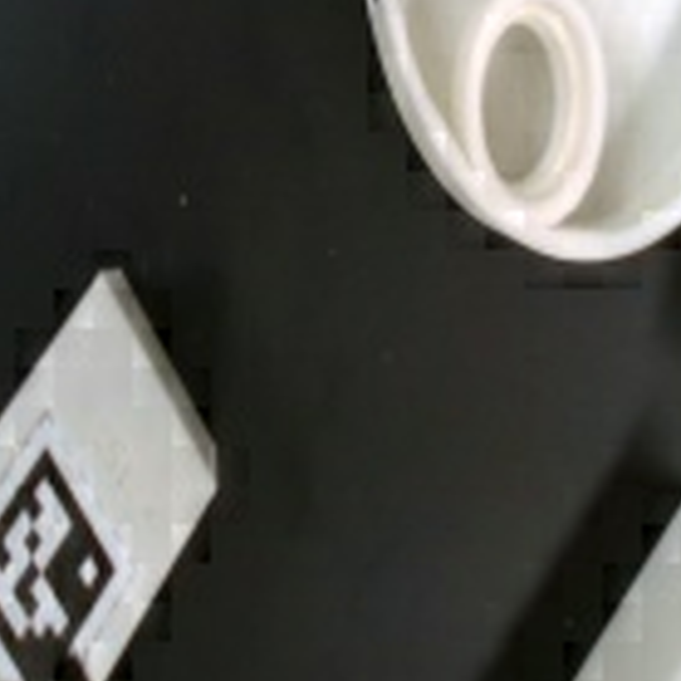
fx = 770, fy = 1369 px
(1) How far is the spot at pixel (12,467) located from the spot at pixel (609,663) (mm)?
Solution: 150 mm
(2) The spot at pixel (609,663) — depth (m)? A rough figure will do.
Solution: 0.21 m
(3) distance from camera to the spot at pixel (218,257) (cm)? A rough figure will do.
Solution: 20 cm
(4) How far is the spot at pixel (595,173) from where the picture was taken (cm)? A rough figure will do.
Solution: 19 cm
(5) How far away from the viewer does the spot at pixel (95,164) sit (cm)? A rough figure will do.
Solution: 19 cm
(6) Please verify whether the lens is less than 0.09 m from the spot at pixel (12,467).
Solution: no
